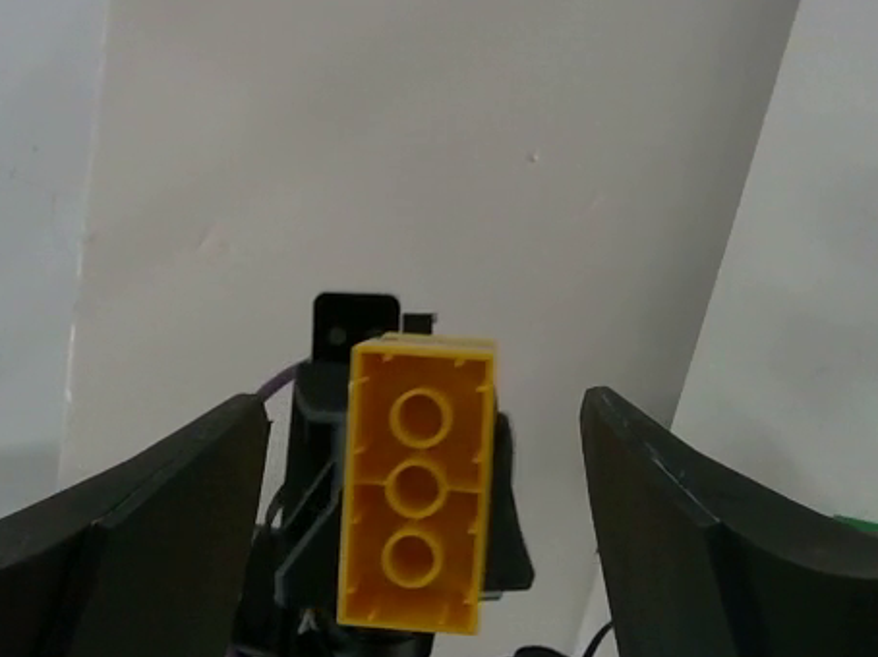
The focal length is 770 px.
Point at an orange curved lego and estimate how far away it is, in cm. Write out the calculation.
Pixel: (418, 458)
Edge pixels: (345, 479), (488, 487)
Size in the image = sqrt((488 - 345)**2 + (487 - 479)**2) = 143 px
Actual size ~ 3.1 cm
Depth = focal length * actual size / size in the image = 770 * 3.1 / 143 = 16.7 cm
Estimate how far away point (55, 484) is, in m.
0.796
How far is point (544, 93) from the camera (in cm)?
65.3
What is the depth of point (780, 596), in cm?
5.9
